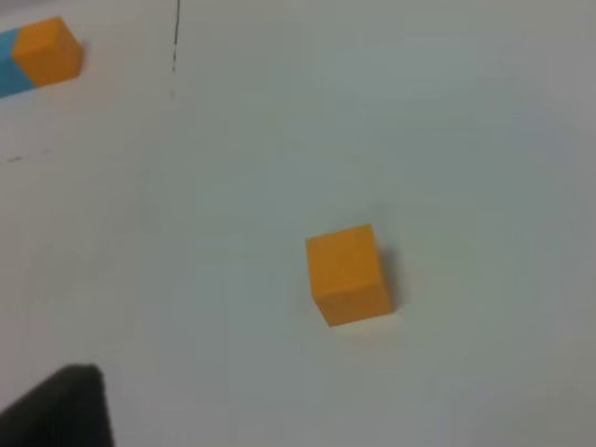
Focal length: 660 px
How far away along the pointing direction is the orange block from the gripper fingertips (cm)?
18.9 centimetres.
